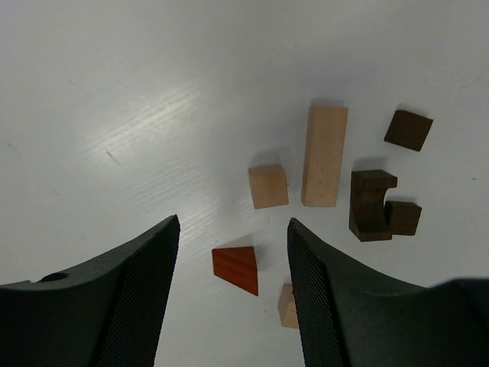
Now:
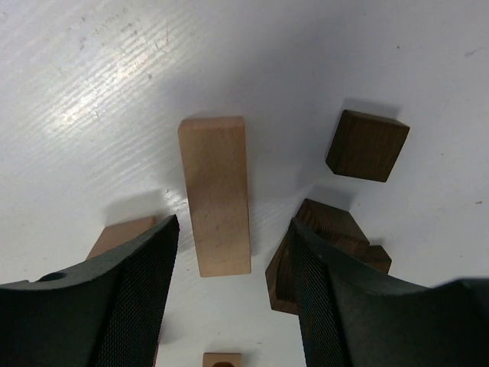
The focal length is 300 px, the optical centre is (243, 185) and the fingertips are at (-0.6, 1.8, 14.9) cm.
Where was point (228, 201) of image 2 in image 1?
[331, 153]
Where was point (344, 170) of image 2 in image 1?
[397, 141]
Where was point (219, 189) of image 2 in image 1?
[327, 145]
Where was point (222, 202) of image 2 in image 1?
[328, 154]
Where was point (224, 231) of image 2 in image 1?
[327, 170]
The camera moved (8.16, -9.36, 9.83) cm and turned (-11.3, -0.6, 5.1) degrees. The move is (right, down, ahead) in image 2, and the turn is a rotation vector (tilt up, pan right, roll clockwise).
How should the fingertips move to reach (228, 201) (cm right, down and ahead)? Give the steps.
Same point in image 1: (331, 153)
Lens distortion: small
With the camera's turn undone = (331, 153) rotated by (11.3, 0.6, -5.1) degrees = (332, 83)
Shift in y = 83 - 201 = -118 px
Pixels from centre = 83 - 185 = -102 px
Depth = (focal length * move down - pixels from centre * move ahead) / shift = (300 * (-9.36) - (-102) * 9.83) / (-118) = (-2808 - (-1002.66)) / (-118) = -1805.34 / (-118) = 15.3 cm
Right of the camera = (x - centre x) * depth / focal length = (228 - 243) * 15.3 / 300 = -0.8 cm
Down from the camera = (y - centre y) * depth / focal length = (201 - 185) * 15.3 / 300 = 0.8 cm
Offset = (right, down, depth) - fingertips = (-0.8, 0.8, 15.3) - (-0.6, 1.8, 14.9) = (-0.2, -1.0, 0.4) cm
Between the fingers? maybe
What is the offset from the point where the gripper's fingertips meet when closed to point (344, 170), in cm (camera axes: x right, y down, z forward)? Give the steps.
Same point in image 1: (397, 141)
Lens distortion: small
With the camera's turn undone = (397, 141) rotated by (11.3, 0.6, -5.1) degrees = (402, 63)
Shift in y = 63 - 170 = -107 px
Pixels from centre = 63 - 185 = -122 px
Depth = (focal length * move down - pixels from centre * move ahead) / shift = (300 * (-9.36) - (-122) * 9.83) / (-107) = (-2808 - (-1199.26)) / (-107) = -1608.74 / (-107) = 15.0 cm
Right of the camera = (x - centre x) * depth / focal length = (344 - 243) * 15.0 / 300 = 5.0 cm
Down from the camera = (y - centre y) * depth / focal length = (170 - 185) * 15.0 / 300 = -0.8 cm
Offset = (right, down, depth) - fingertips = (5.0, -0.8, 15.0) - (-0.6, 1.8, 14.9) = (5.6, -2.6, 0.1) cm
Between the fingers? no
